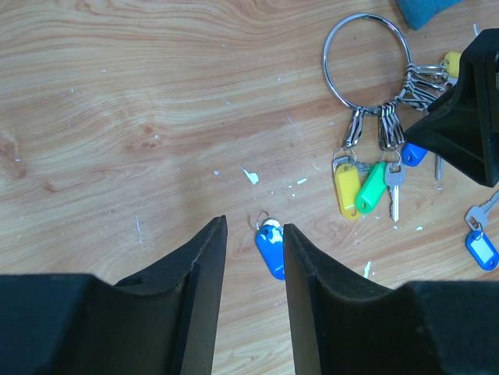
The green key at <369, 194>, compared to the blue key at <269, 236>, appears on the right side in the image.
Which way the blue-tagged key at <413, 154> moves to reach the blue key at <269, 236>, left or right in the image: left.
